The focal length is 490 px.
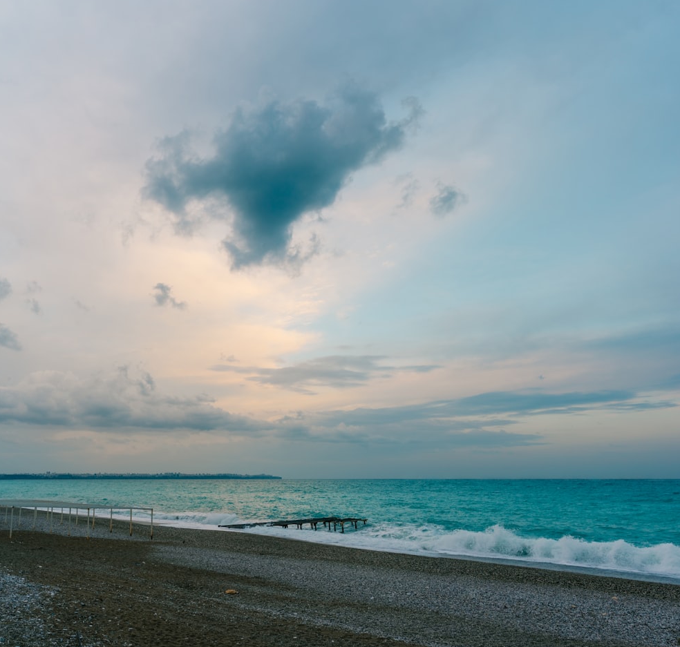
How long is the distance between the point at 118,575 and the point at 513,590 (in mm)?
12843

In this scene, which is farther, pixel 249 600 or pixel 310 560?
pixel 310 560

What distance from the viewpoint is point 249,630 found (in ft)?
31.5

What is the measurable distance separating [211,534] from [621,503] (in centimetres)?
6329

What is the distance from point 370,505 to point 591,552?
5068 centimetres

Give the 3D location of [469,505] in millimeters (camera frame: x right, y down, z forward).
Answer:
(18066, 25739, 68003)

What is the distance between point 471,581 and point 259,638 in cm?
1187

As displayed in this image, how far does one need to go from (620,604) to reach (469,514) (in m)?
43.6

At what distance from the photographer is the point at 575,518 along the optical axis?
169 ft

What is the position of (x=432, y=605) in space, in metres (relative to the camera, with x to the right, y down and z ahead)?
(2.59, 7.92, 13.57)

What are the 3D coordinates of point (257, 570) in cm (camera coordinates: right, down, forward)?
(-315, 952, 1868)

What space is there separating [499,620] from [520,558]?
49.3ft

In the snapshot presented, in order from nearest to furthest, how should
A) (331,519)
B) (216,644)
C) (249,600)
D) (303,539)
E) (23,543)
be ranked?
(216,644), (249,600), (23,543), (303,539), (331,519)

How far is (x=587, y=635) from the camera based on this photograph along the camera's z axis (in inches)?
447

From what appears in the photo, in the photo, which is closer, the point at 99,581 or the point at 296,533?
the point at 99,581

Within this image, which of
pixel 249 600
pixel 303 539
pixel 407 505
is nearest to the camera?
pixel 249 600

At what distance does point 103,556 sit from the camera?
2015 centimetres

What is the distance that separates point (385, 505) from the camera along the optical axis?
7149cm

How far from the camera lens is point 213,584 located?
14.9 meters

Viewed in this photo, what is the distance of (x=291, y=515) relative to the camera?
5606 centimetres

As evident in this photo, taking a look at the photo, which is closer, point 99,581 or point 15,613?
point 15,613

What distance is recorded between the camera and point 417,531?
3881 cm

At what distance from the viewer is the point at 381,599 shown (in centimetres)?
1407
